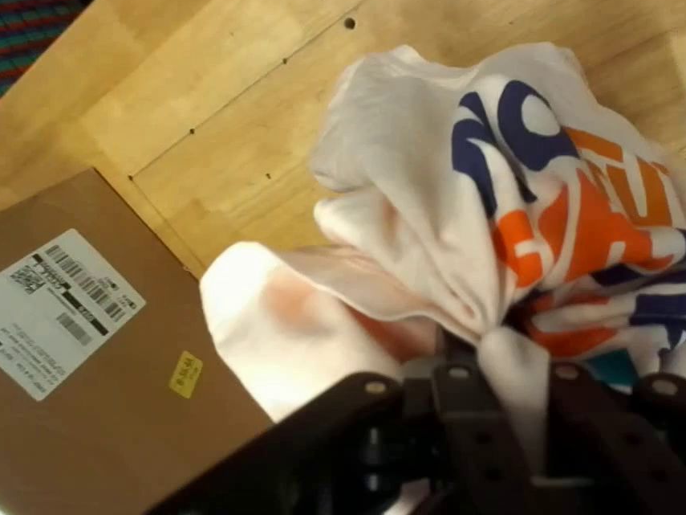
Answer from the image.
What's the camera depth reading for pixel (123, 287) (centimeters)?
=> 62.0 cm
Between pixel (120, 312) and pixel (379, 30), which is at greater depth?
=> Pixel (120, 312)
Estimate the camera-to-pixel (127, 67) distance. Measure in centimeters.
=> 59.6 cm
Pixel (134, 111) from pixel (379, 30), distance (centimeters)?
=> 27.4 cm
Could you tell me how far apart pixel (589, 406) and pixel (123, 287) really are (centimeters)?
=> 57.8 cm
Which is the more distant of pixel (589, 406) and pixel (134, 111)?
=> Pixel (134, 111)
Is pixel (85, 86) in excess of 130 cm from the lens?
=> Nope
